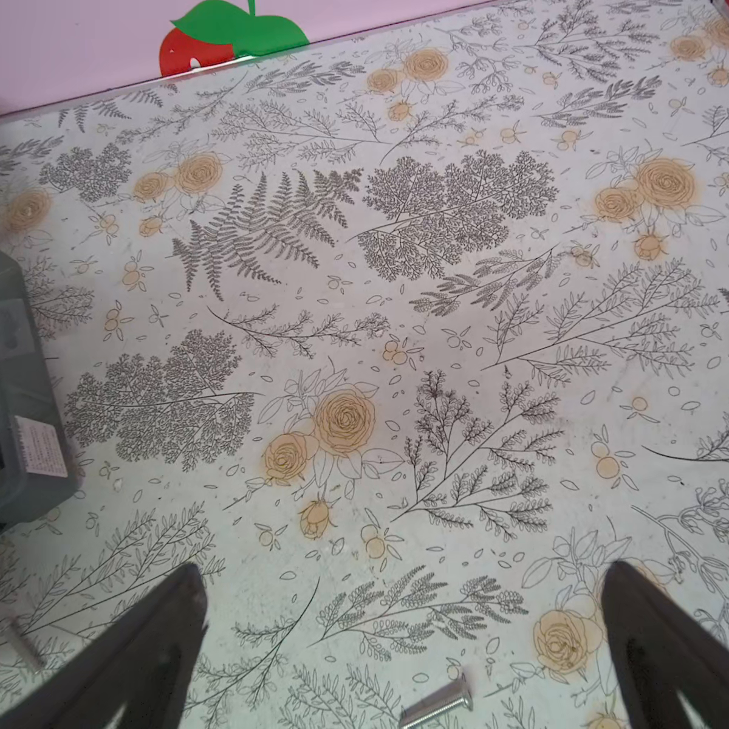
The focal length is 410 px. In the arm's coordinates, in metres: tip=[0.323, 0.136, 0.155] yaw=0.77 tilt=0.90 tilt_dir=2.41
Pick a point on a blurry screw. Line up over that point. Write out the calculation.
Blurry screw: at (23, 645)
Where the gripper would land: (429, 572)
Offset right in the image ≈ -0.229 m
Offset up in the image ≈ -0.036 m
Image right, in the arm's axes = (cos(yaw), sin(yaw)) = (cos(0.77), sin(0.77)) = (0.718, 0.696)
Image up, in the arm's axes = (-sin(yaw), cos(yaw)) = (-0.696, 0.718)
Move = offset right × image right + offset up × image up = -0.229 × (0.718, 0.696) + (-0.036) × (-0.696, 0.718) = (-0.139, -0.185) m
Goal = tip + move = (0.323, 0.136) + (-0.139, -0.185) = (0.184, -0.049) m
Length of the move = √((-0.139)² + (-0.185)²) = 0.231 m
Lined up before the move (within 0.02 m)? 0.231 ≥ 0.02, so no
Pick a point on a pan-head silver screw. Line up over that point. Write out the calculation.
Pan-head silver screw: at (436, 700)
Where the gripper would land: (429, 572)
Offset right in the image ≈ 0.002 m
Offset up in the image ≈ -0.054 m
Image right, in the arm's axes = (cos(yaw), sin(yaw)) = (cos(0.77), sin(0.77)) = (0.718, 0.696)
Image up, in the arm's axes = (-sin(yaw), cos(yaw)) = (-0.696, 0.718)
Move = offset right × image right + offset up × image up = 0.002 × (0.718, 0.696) + (-0.054) × (-0.696, 0.718) = (0.039, -0.037) m
Goal = tip + move = (0.323, 0.136) + (0.039, -0.037) = (0.362, 0.099) m
Length of the move = √(0.039² + (-0.037)²) = 0.054 m
Lined up before the move (within 0.02 m)? 0.054 ≥ 0.02, so no
